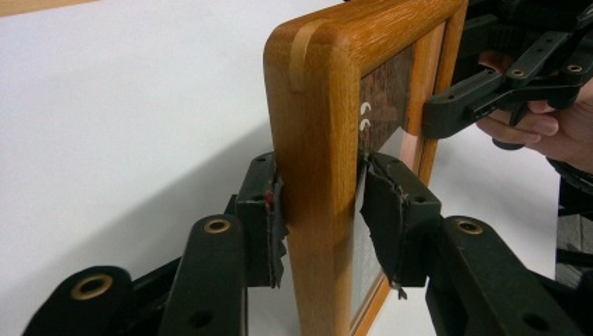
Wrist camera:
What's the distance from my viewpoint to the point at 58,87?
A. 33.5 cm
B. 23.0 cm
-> B
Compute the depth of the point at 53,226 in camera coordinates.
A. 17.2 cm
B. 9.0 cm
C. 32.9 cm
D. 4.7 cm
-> A
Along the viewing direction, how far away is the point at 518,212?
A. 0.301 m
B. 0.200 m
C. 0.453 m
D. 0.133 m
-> A
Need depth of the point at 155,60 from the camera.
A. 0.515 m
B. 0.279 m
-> B
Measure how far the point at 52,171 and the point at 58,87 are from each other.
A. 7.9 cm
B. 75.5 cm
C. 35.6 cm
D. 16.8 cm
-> A
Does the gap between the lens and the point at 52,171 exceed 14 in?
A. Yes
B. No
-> B
